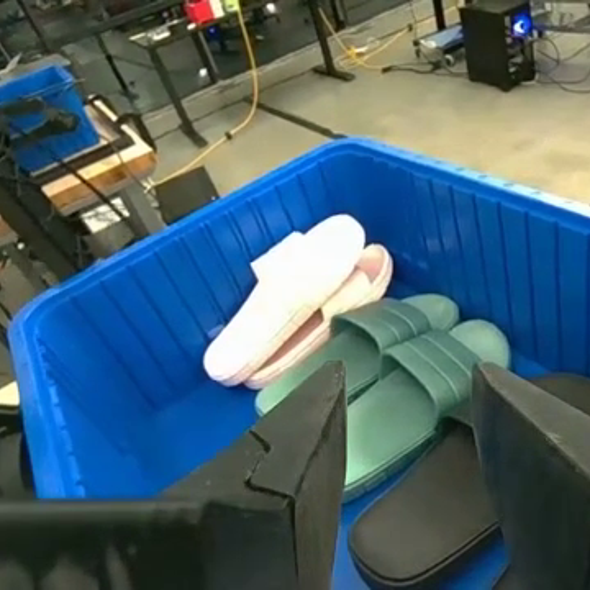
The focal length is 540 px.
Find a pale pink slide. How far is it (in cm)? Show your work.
Pixel: (305, 267)
Opposite edges: (204, 366), (354, 220)
Apparent size = sqrt((354 - 204)^2 + (366 - 220)^2) = 209 px
Actual size ≈ 24.2 cm
Depth = focal length * actual size / apparent size = 540 * 24.2 / 209 = 62.5 cm
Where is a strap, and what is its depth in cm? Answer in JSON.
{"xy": [433, 358], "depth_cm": 50.6}
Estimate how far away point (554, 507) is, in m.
0.068
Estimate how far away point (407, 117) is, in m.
3.486
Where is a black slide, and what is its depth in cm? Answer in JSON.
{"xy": [426, 526], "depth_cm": 40.9}
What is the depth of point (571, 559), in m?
0.064
